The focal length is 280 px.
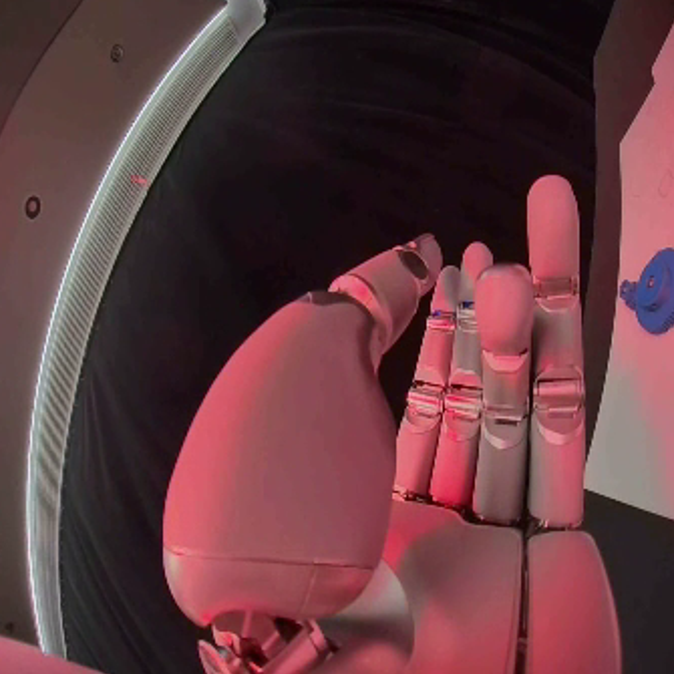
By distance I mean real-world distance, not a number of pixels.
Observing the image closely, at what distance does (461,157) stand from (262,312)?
2.136 ft

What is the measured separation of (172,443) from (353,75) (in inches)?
46.85

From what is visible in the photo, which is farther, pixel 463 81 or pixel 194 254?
pixel 194 254

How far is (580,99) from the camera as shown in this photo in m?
0.53

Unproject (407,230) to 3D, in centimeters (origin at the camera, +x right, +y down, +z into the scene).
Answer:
(17.4, -21.8, 65.4)

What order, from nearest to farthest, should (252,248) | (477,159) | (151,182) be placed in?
(477,159)
(252,248)
(151,182)

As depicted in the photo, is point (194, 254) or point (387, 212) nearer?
point (387, 212)

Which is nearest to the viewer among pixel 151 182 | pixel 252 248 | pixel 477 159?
pixel 477 159

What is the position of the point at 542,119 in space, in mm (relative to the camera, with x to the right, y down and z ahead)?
(592, -535, 565)

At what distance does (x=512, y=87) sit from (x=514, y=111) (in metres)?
0.10

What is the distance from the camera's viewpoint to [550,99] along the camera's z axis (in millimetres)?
561

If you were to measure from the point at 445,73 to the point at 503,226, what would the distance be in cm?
49.3

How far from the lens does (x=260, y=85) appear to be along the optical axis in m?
0.95

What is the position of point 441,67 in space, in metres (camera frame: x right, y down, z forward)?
(0.320, -0.724, 0.693)

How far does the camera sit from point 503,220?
572 millimetres

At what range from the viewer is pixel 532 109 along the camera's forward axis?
1.898 feet

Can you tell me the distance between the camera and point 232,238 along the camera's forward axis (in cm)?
84.4

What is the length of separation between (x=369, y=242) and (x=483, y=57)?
27.43 inches

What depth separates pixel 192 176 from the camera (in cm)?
98.3

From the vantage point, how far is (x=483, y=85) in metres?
0.64

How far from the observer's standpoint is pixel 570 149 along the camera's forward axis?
1.725 feet

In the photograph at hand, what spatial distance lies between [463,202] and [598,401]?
543mm
